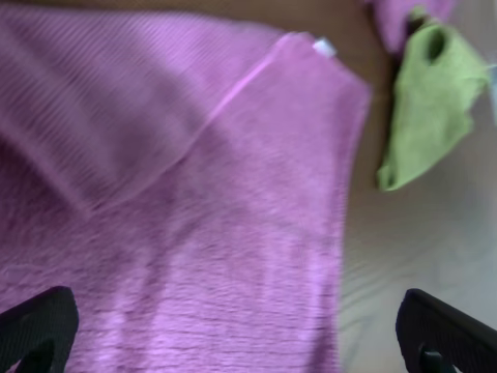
The sideways direction that takes the gripper away from the purple cloth at x=129, y=140 is right.
Relative to the purple cloth at x=129, y=140, the green cloth at x=442, y=81 in camera depth is farther.
With respect to the fingertips, the green cloth at x=442, y=81 shows up on the right side of the frame.
In image terms, the vertical direction the green cloth at x=442, y=81 must move to reach the purple cloth at x=129, y=140 is down.
